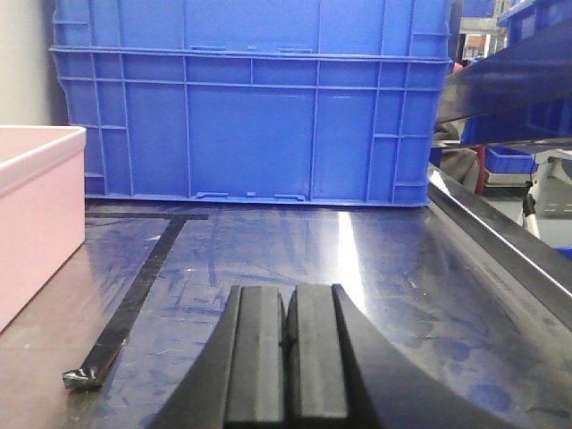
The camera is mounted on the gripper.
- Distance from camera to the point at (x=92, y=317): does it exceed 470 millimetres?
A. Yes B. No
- B. No
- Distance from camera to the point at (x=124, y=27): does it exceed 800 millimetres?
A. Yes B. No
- B. No
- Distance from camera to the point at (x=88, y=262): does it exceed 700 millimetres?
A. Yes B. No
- B. No
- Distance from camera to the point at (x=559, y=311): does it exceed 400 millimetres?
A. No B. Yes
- A. No
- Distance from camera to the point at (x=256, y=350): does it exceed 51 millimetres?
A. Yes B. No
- A. Yes
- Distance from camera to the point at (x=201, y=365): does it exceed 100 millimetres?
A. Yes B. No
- B. No
